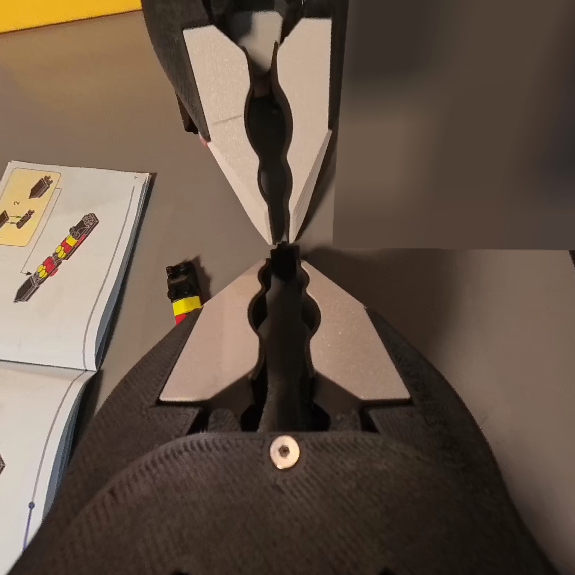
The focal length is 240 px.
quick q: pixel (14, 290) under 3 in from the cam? no
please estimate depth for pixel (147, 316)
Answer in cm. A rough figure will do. about 15 cm
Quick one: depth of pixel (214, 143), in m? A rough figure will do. about 0.12 m
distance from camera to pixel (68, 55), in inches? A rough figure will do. about 8 in
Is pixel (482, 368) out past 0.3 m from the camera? no
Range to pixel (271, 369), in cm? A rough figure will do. about 14 cm
